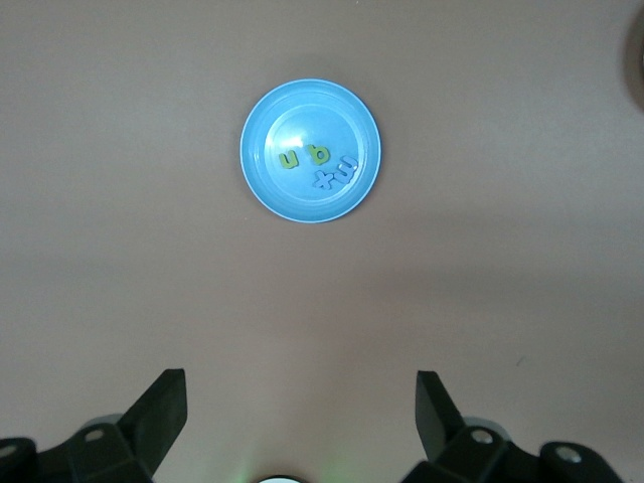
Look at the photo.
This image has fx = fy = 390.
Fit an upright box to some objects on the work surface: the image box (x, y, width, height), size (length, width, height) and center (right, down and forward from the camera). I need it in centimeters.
- blue plastic plate: [240, 79, 140, 144], [19.3, 19.3, 2.1], [-1.6, -12.8, 56.7] cm

